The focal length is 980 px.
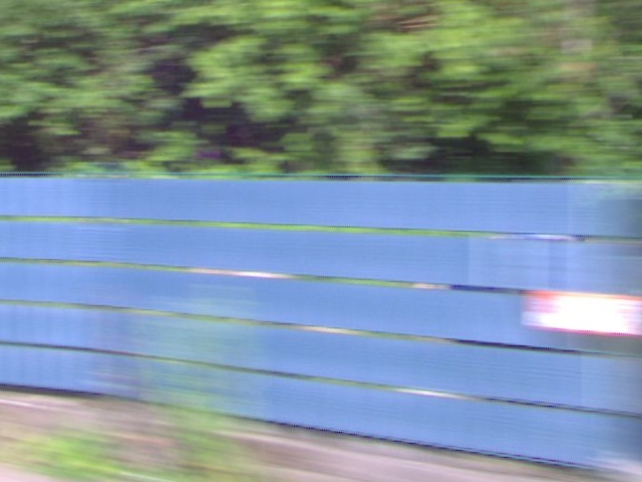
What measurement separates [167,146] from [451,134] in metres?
3.65

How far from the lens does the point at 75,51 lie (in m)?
12.8

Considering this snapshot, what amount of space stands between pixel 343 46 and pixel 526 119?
2181mm

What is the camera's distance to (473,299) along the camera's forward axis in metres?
3.91

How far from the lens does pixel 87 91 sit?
11796 millimetres

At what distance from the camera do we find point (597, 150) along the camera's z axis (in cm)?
1095

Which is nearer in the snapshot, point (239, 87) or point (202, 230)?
point (202, 230)

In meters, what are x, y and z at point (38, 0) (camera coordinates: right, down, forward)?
(-3.31, -2.71, 11.07)

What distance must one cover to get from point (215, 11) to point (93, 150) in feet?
11.9

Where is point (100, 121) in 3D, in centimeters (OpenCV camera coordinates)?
(-279, -145, 1212)

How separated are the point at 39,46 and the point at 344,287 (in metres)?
11.1

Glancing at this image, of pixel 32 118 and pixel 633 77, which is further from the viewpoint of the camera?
pixel 32 118

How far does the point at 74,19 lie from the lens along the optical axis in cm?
1103

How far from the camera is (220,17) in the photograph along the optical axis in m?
10.3

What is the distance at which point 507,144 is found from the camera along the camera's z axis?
1134 cm

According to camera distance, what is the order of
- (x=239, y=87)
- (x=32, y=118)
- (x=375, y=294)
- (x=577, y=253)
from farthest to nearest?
(x=32, y=118)
(x=239, y=87)
(x=375, y=294)
(x=577, y=253)

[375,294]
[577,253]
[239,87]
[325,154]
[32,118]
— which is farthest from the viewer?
[32,118]

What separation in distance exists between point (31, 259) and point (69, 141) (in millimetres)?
8759

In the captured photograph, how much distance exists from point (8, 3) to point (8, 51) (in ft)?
1.80

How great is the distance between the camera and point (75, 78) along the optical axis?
11.9 metres

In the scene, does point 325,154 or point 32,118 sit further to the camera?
point 32,118

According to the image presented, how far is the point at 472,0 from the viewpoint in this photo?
1302 centimetres

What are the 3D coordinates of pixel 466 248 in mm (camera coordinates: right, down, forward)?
(540, 21, 3927)
